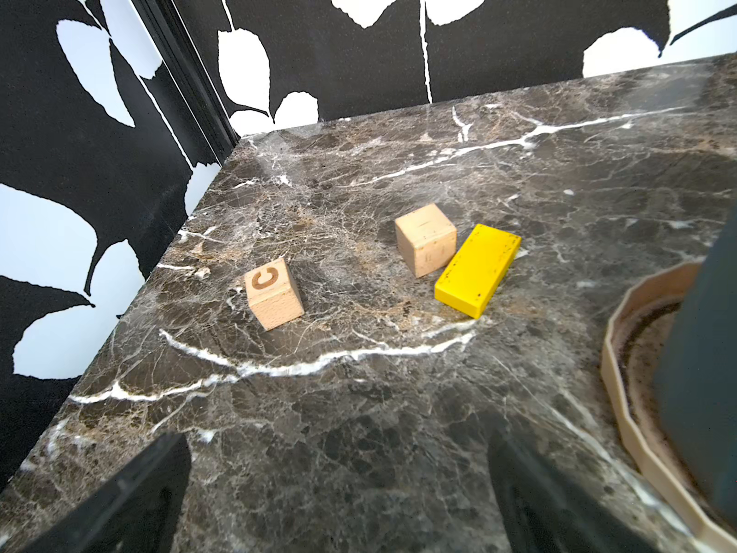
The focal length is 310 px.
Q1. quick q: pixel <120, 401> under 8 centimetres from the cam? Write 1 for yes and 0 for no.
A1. 0

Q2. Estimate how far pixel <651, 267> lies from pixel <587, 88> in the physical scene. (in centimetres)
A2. 21.8 centimetres

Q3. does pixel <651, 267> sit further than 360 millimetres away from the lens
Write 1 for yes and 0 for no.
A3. 0

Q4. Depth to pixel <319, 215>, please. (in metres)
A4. 0.280 metres

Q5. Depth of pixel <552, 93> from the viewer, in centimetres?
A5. 33.1 centimetres

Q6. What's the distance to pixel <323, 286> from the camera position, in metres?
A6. 0.227 metres

